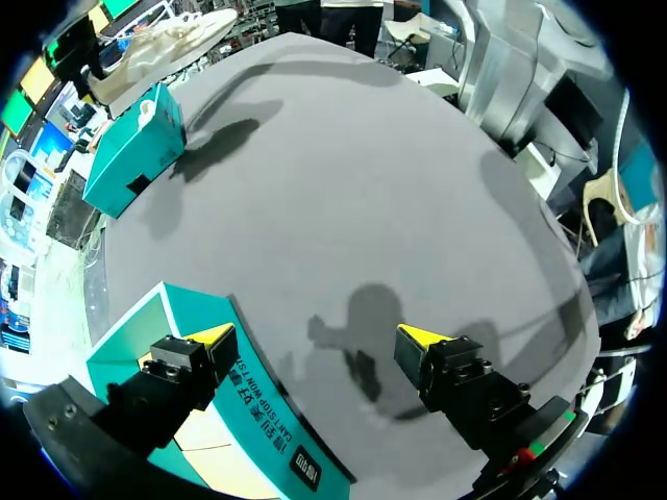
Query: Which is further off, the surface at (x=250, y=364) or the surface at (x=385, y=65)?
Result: the surface at (x=385, y=65)
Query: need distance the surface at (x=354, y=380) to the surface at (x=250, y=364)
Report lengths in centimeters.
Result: 13.9 cm
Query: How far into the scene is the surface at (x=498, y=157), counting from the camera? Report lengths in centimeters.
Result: 33.1 cm
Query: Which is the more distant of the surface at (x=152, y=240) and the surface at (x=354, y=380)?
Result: the surface at (x=152, y=240)
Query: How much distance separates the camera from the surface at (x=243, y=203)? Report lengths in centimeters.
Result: 35.8 cm
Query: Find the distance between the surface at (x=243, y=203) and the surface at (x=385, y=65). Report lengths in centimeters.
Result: 56.7 cm
